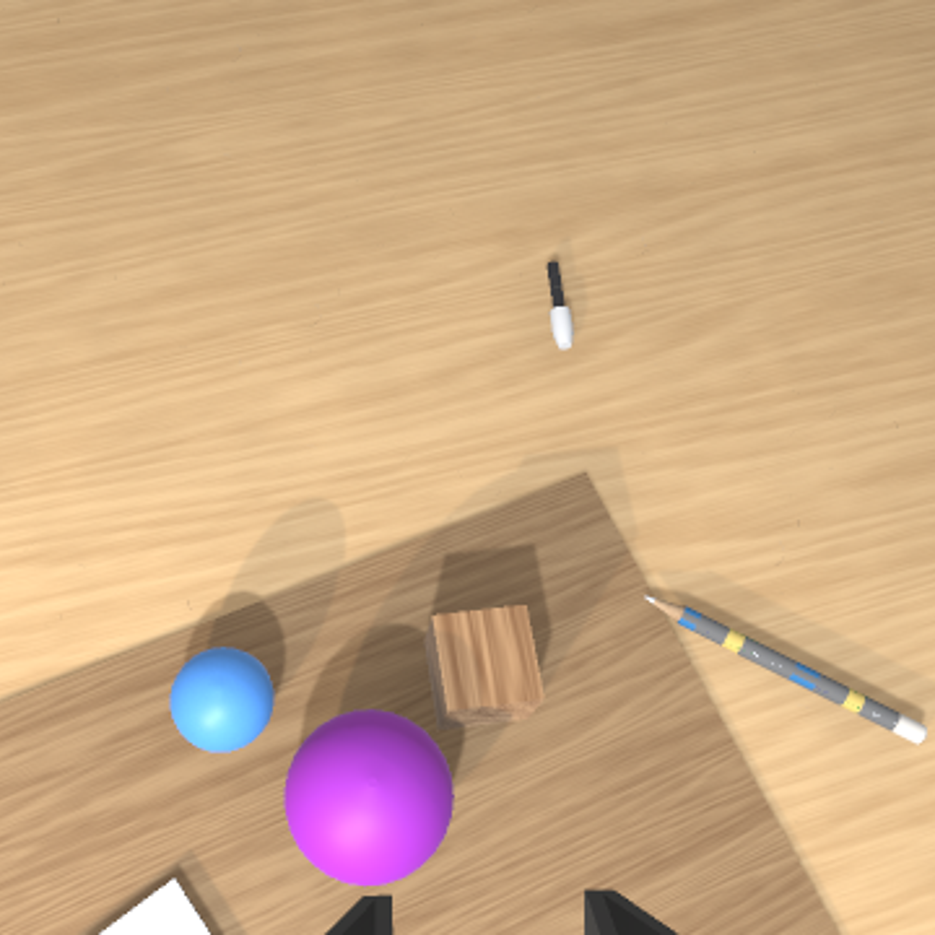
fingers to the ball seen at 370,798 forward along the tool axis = 27.0 centimeters.
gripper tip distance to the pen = 42.2 centimeters.
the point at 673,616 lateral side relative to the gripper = Right.
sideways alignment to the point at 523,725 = Right by 5.3 centimeters.
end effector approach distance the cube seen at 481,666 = 32.7 centimeters.
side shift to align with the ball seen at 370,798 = Left by 1.3 centimeters.
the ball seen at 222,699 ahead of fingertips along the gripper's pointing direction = 31.2 centimeters.
